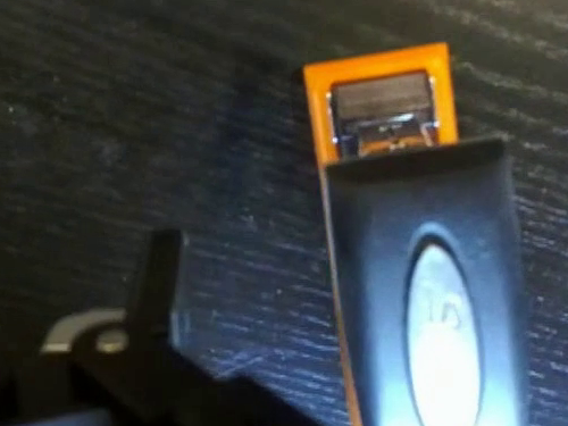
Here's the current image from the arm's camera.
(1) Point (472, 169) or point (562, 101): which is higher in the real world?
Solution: point (472, 169)
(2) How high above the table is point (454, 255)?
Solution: 83 mm
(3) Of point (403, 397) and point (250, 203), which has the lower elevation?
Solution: point (250, 203)
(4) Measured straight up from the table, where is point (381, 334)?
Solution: 81 mm
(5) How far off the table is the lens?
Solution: 212 mm
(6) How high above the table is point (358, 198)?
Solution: 81 mm
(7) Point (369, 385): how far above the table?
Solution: 78 mm
